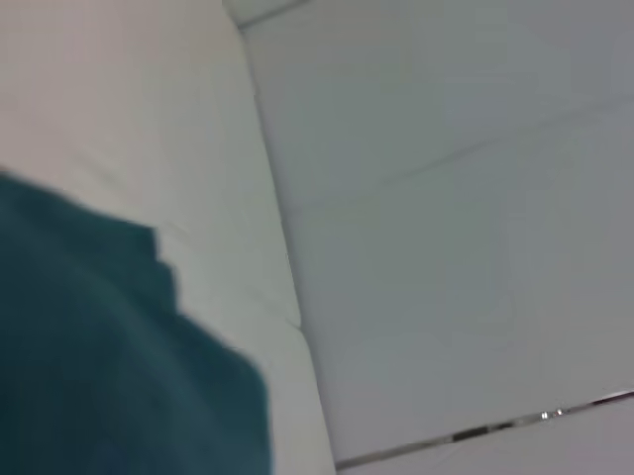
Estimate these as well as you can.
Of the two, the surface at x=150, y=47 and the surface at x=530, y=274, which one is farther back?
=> The surface at x=530, y=274
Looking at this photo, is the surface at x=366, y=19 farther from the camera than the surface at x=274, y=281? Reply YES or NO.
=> YES
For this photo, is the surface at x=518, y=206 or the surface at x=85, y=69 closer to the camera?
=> The surface at x=85, y=69
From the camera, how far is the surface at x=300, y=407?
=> 71.9 centimeters
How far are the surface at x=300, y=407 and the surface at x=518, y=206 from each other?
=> 39.7 centimeters
